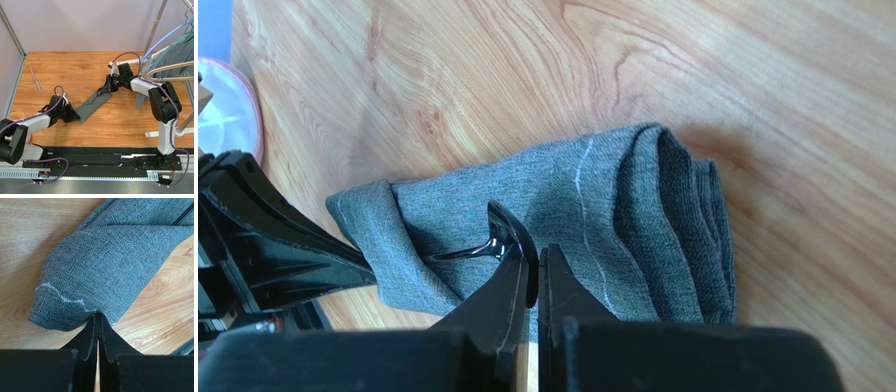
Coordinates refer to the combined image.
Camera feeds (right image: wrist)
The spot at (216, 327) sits 257 mm from the camera.
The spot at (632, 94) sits 175 mm from the camera.
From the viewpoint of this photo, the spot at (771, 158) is 145 mm away.
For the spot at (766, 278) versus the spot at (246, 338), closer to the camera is the spot at (246, 338).
